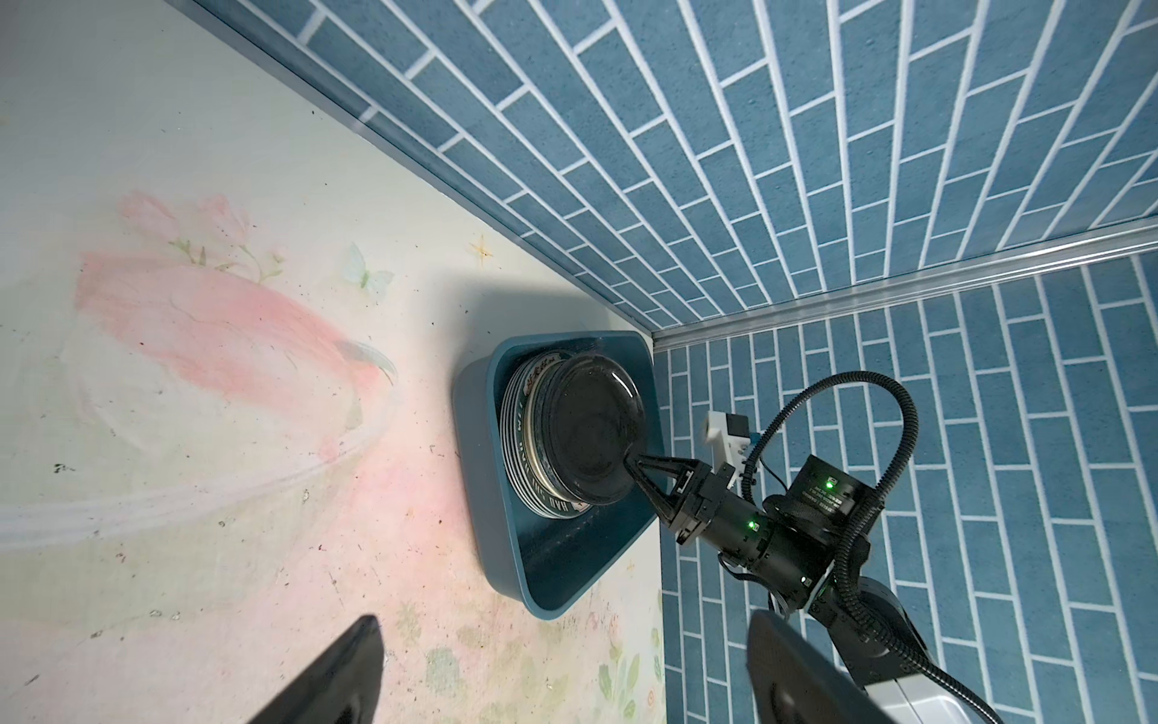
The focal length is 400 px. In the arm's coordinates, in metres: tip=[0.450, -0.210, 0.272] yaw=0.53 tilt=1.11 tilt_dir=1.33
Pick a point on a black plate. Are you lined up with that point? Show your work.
Black plate: pixel (595, 438)
Where the gripper would land if lowered straight down: (199, 555)
Offset right in the picture ~ 0.330 m
Offset up in the picture ~ 0.092 m
Picture right, in the arm's axes = (cos(yaw), sin(yaw)) = (cos(0.53), sin(0.53)) = (0.863, 0.506)
Picture up, in the arm's axes = (-sin(yaw), cos(yaw)) = (-0.506, 0.863)
Move = offset right * picture right + offset up * picture up = 0.330 * (0.863, 0.506) + 0.092 * (-0.506, 0.863) = (0.238, 0.246) m
New position = tip + move = (0.450, -0.210) + (0.238, 0.246) = (0.688, 0.036) m
Distance to move = sqrt(0.238**2 + 0.246**2) = 0.342 m
Lined up (within 0.02 m)? 0.342 >= 0.02, so no
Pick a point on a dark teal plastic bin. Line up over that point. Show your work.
Dark teal plastic bin: pixel (496, 502)
Where the gripper would land if lowered straight down: (199, 555)
Offset right in the picture ~ 0.174 m
Offset up in the picture ~ 0.026 m
Picture right, in the arm's axes = (cos(yaw), sin(yaw)) = (cos(0.53), sin(0.53)) = (0.863, 0.506)
Picture up, in the arm's axes = (-sin(yaw), cos(yaw)) = (-0.506, 0.863)
Move = offset right * picture right + offset up * picture up = 0.174 * (0.863, 0.506) + 0.026 * (-0.506, 0.863) = (0.137, 0.110) m
New position = tip + move = (0.450, -0.210) + (0.137, 0.110) = (0.587, -0.100) m
Distance to move = sqrt(0.137**2 + 0.110**2) = 0.176 m
Lined up before the move (within 0.02 m)? 0.176 >= 0.02, so no
